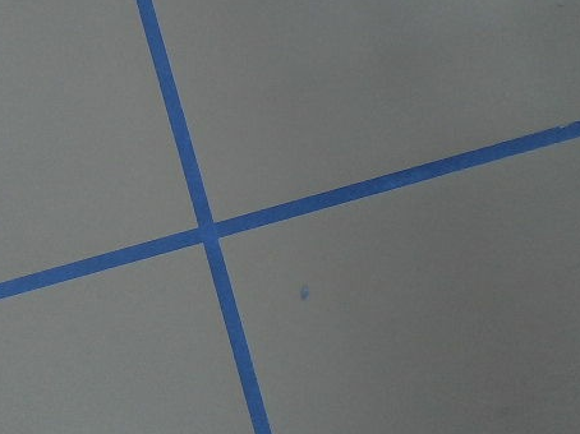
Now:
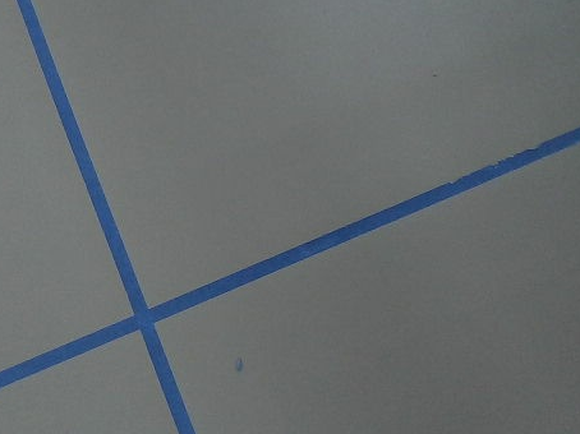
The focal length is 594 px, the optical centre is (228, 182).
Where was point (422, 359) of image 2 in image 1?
[500, 311]
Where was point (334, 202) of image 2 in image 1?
[428, 133]
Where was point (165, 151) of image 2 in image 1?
[250, 55]
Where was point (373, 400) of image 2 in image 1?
[442, 346]
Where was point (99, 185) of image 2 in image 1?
[174, 84]
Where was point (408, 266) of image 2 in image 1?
[500, 211]
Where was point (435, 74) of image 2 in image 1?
[561, 3]
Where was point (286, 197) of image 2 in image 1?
[377, 121]
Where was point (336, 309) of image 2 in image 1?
[416, 247]
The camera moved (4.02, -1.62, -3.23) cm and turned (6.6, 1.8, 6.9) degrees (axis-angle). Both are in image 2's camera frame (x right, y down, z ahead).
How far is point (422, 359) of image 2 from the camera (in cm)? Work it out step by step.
Same point in image 1: (500, 311)
Lens distortion: small
With the camera's turn undone = (500, 311) rotated by (-6.6, -1.8, -6.9) degrees = (503, 349)
Disparity in x = 503 − 422 = 81 px
Pixels from centre = 503 − 228 = 275 px
Depth = (focal length × move right − pixels from centre × move ahead) / disparity = (594 × 4.02 − 275 × (-3.23)) / 81 = (2387.88 − (-888.25)) / 81 = 3276.13 / 81 = 40.4 cm
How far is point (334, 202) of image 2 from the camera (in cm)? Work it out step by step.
Same point in image 1: (428, 133)
Lens distortion: small
With the camera's turn undone = (428, 133) rotated by (-6.6, -1.8, -6.9) degrees = (403, 179)
Disparity in x = 403 − 334 = 69 px
Pixels from centre = 403 − 228 = 175 px
Depth = (focal length × move right − pixels from centre × move ahead) / disparity = (594 × 4.02 − 175 × (-3.23)) / 69 = (2387.88 − (-565.25)) / 69 = 2953.13 / 69 = 42.8 cm
